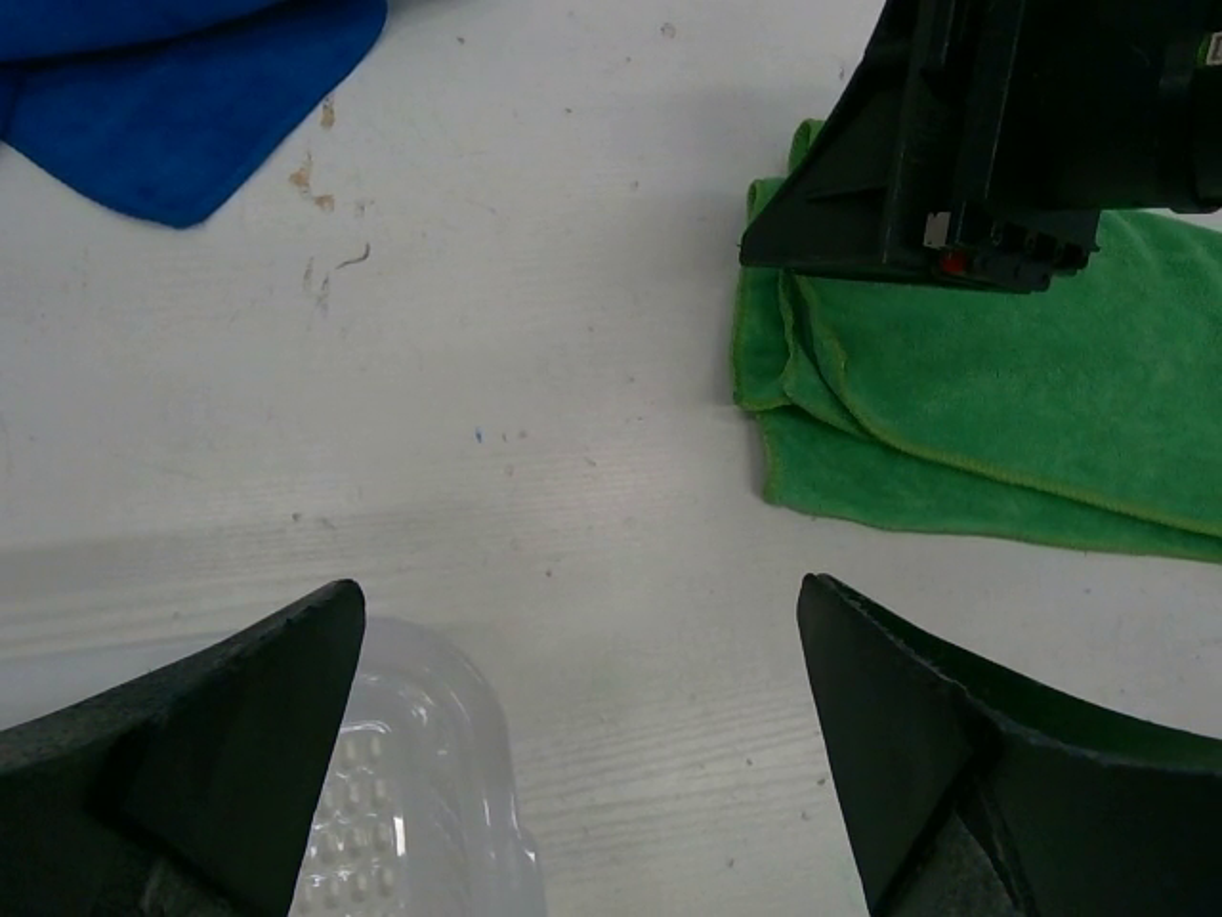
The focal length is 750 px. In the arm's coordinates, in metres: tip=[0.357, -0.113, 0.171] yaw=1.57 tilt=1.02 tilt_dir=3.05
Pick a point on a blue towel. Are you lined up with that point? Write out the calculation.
Blue towel: at (149, 104)
Spot straight below the gripper: (537, 589)
Error right in the picture: about -0.162 m
Error up in the picture: about 0.193 m
Picture right, in the arm's axes = (cos(yaw), sin(yaw)) = (cos(1.57), sin(1.57)) = (0.001, 1.000)
Picture up, in the arm's axes = (-sin(yaw), cos(yaw)) = (-1.000, 0.001)
Move = error right * picture right + error up * picture up = -0.162 * (0.001, 1.000) + 0.193 * (-1.000, 0.001) = (-0.193, -0.162) m
Goal = tip + move = (0.357, -0.113) + (-0.193, -0.162) = (0.164, -0.275) m
Distance to move = sqrt((-0.193)^2 + (-0.162)^2) = 0.252 m
Lined up (within 0.02 m)? 0.252 >= 0.02, so no
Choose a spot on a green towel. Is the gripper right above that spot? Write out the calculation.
Green towel: at (1051, 419)
Spot straight below the gripper: (537, 589)
Error right in the picture: about 0.236 m
Error up in the picture: about 0.078 m
Picture right, in the arm's axes = (cos(yaw), sin(yaw)) = (cos(1.57), sin(1.57)) = (0.001, 1.000)
Picture up, in the arm's axes = (-sin(yaw), cos(yaw)) = (-1.000, 0.001)
Move = error right * picture right + error up * picture up = 0.236 * (0.001, 1.000) + 0.078 * (-1.000, 0.001) = (-0.078, 0.236) m
Goal = tip + move = (0.357, -0.113) + (-0.078, 0.236) = (0.279, 0.123) m
Distance to move = sqrt((-0.078)^2 + 0.236^2) = 0.249 m
Lined up (within 0.02 m)? 0.249 >= 0.02, so no
